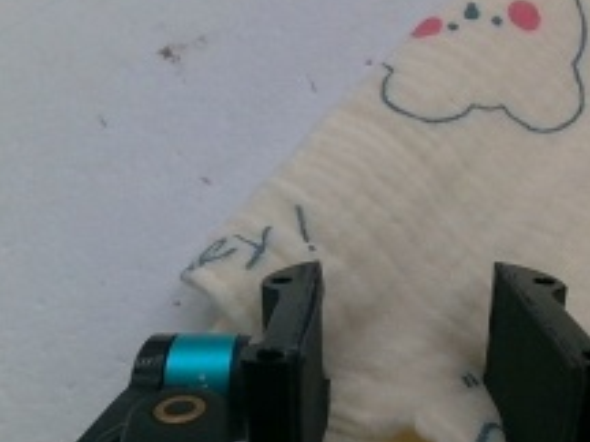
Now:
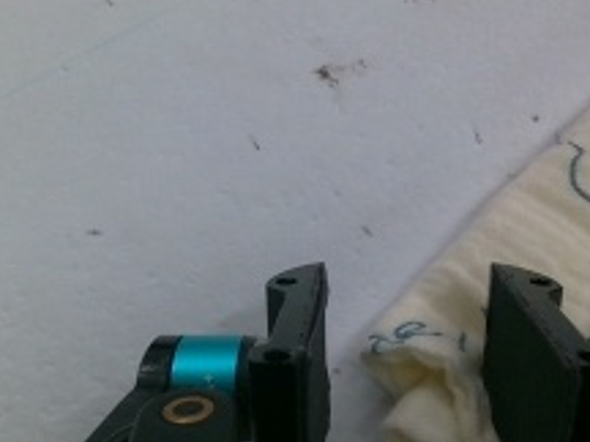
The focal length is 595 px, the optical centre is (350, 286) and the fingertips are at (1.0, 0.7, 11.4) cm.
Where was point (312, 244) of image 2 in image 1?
[156, 199]
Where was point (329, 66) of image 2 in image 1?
[171, 46]
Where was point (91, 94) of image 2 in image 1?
out of view
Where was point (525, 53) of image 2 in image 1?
[358, 7]
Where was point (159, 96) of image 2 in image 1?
[14, 94]
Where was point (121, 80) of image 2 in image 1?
out of view
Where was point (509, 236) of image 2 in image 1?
[326, 148]
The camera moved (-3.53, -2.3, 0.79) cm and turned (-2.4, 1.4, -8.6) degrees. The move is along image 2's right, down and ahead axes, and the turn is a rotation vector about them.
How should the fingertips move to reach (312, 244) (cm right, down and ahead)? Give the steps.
Same point in image 1: (156, 199)
Lens distortion: small
Corrected for the turn = (156, 199) rotated by (2.4, -1.4, 8.6) degrees = (156, 143)
Parallax in x = 156 − 312 = -156 px
Pixels from centre = 156 − 350 = -194 px
Depth = (focal length × move right − pixels from centre × move ahead) / parallax = (595 × (-3.53) − (-194) × 0.79) / (-156) = (-2100.35 − (-153.26)) / (-156) = -1947.09 / (-156) = 12.5 cm
Right of the camera = (x − centre x) × depth / focal length = (312 − 350) × 12.5 / 595 = -0.8 cm
Down from the camera = (y − centre y) × depth / focal length = (244 − 286) × 12.5 / 595 = -0.9 cm
From the fingertips = (right, down, depth) − fingertips = (-0.8, -0.9, 12.5) − (1.0, 0.7, 11.4) = (-1.8, -1.6, 1.1) cm
Is that point where the fingertips would close? no
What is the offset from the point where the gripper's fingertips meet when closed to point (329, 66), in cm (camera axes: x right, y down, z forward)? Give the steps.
Same point in image 1: (171, 46)
Lens distortion: small
Corrected for the turn = (171, 46) rotated by (2.4, -1.4, 8.6) degrees = (192, -11)
Parallax in x = 192 − 329 = -137 px
Pixels from centre = 192 − 350 = -158 px
Depth = (focal length × move right − pixels from centre × move ahead) / parallax = (595 × (-3.53) − (-158) × 0.79) / (-137) = (-2100.35 − (-124.82)) / (-137) = -1975.53 / (-137) = 14.4 cm
Right of the camera = (x − centre x) × depth / focal length = (329 − 350) × 14.4 / 595 = -0.5 cm
Down from the camera = (y − centre y) × depth / focal length = (66 − 286) × 14.4 / 595 = -5.3 cm
From the fingertips = (right, down, depth) − fingertips = (-0.5, -5.3, 14.4) − (1.0, 0.7, 11.4) = (-1.5, -6.0, 3.0) cm
Is that point where the fingertips would close? no
